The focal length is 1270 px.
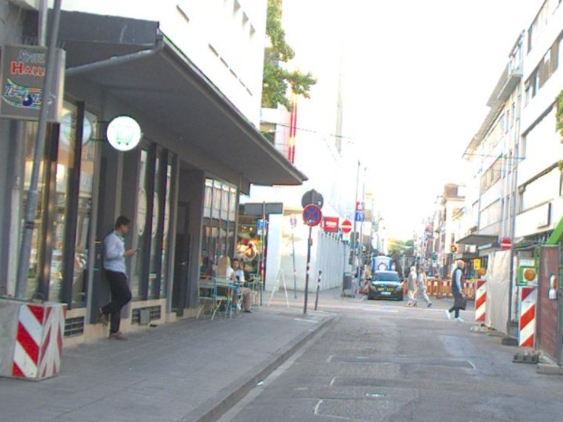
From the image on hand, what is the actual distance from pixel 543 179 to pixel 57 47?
54.0 metres

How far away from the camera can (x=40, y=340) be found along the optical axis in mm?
13382

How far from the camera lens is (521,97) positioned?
7806 centimetres

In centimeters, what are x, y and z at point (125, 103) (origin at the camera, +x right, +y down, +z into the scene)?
(-239, -158, 2029)

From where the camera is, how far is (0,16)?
46.7 ft

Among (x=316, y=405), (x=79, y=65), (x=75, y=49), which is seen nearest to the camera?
(x=316, y=405)

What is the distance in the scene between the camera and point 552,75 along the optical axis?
206 feet

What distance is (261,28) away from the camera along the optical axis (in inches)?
1429

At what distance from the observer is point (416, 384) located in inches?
646

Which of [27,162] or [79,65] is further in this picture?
[79,65]

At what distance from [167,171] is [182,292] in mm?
4475

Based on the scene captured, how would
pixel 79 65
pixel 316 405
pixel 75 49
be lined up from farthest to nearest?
1. pixel 79 65
2. pixel 75 49
3. pixel 316 405

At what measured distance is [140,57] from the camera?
1541cm

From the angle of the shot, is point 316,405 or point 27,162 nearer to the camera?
point 316,405

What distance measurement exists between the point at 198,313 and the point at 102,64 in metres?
12.6

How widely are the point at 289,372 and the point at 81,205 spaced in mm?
3699

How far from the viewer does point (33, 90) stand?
46.7 ft

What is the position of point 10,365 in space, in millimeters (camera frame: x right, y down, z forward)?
(-2750, 1514, 13403)

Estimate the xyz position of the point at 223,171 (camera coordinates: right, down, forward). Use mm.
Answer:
(-1388, -902, 31212)

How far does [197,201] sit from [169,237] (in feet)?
12.0

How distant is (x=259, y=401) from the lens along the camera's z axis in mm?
14601

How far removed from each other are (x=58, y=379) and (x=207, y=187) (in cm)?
1510
